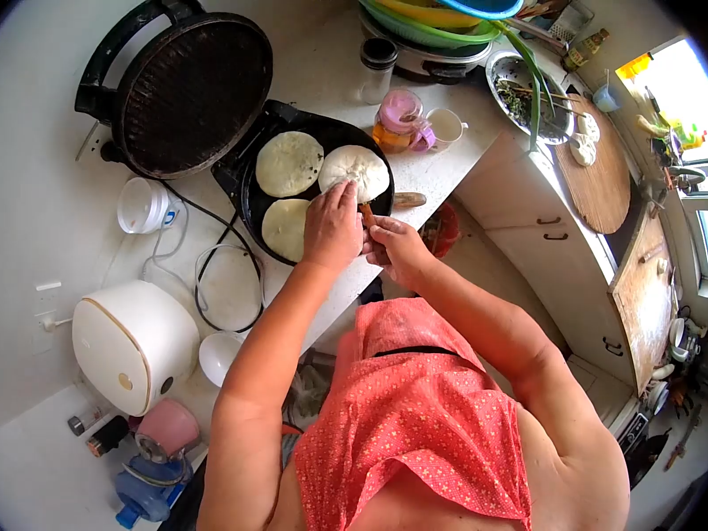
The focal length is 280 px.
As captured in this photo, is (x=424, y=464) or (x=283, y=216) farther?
(x=283, y=216)

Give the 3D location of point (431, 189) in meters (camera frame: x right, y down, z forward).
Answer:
(0.170, -0.166, 0.563)

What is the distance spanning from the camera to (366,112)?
22.17 inches

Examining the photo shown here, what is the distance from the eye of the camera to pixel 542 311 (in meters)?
1.308

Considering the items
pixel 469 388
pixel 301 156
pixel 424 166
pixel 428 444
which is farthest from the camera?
pixel 424 166

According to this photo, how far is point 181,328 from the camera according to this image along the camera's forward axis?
528 millimetres

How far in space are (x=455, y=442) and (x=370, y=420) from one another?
0.104 meters

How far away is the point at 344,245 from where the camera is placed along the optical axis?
0.389 m

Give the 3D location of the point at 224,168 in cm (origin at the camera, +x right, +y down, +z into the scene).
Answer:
(-26.2, -20.2, 49.1)

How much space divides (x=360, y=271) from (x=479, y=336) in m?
0.289

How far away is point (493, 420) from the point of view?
0.701ft

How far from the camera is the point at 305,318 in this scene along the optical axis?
0.362m

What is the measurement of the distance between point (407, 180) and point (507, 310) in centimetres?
34.6

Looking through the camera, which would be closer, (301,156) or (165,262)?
(301,156)

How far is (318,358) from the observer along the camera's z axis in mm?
1388

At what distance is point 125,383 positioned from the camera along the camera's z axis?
36.6 cm

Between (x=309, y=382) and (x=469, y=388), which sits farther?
(x=309, y=382)

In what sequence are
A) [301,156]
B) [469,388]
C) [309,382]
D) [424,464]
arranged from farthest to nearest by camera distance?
[309,382], [301,156], [469,388], [424,464]

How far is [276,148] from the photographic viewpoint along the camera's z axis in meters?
0.497

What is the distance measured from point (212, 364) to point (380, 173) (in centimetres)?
54.2

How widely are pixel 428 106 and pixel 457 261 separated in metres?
1.118

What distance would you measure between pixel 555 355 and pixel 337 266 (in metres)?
0.337

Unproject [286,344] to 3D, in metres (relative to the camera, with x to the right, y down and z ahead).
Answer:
(-0.087, 0.103, 0.339)
